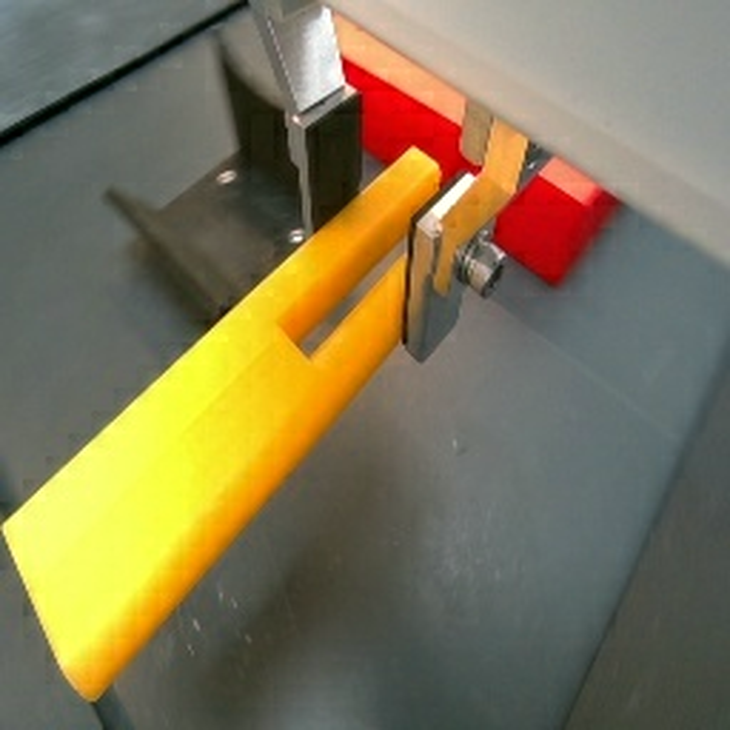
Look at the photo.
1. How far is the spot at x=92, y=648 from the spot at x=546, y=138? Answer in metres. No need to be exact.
0.12
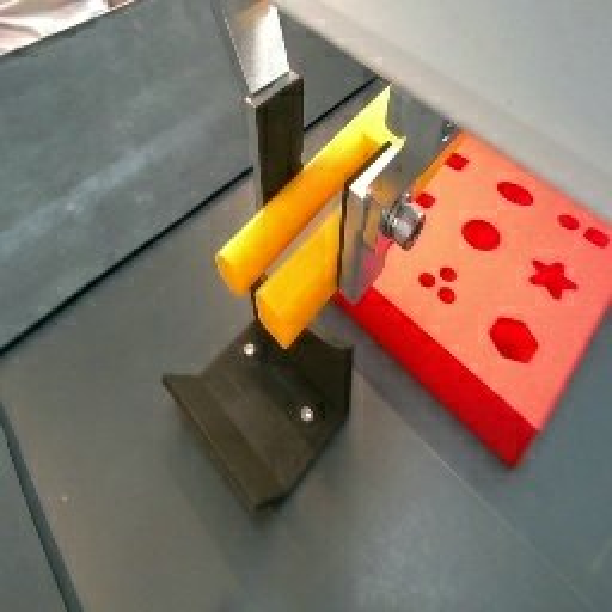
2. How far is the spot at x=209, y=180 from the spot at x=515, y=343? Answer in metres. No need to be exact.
0.38
